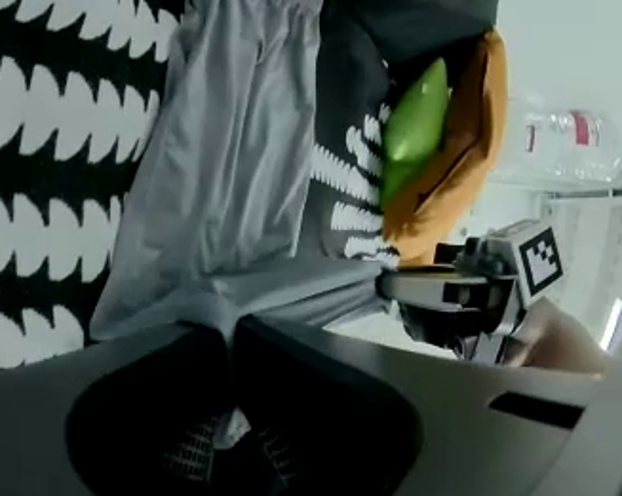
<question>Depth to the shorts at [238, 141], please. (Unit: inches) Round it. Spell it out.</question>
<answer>nine inches</answer>
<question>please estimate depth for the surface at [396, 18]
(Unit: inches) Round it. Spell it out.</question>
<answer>seventeen inches</answer>
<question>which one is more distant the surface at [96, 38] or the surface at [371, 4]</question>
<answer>the surface at [371, 4]</answer>
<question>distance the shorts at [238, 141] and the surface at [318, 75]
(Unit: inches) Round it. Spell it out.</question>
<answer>eight inches</answer>
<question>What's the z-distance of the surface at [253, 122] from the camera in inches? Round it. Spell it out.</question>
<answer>ten inches</answer>
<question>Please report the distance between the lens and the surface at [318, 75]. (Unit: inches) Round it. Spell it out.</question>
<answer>fourteen inches</answer>
